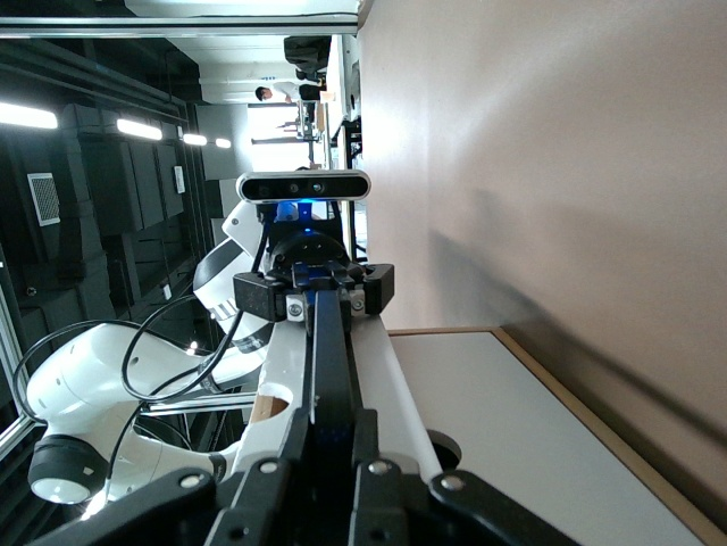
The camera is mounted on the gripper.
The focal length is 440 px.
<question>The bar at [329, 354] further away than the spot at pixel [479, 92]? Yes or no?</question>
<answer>No.</answer>
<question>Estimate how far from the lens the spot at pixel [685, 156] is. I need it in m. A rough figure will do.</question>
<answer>0.19 m from the camera.</answer>
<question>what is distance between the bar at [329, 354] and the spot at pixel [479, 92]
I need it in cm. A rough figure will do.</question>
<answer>~34 cm</answer>
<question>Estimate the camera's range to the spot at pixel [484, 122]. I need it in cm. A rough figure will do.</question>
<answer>Approximately 41 cm.</answer>
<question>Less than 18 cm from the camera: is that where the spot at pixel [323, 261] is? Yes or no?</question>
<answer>No.</answer>
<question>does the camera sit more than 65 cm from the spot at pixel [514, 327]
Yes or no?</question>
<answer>No.</answer>
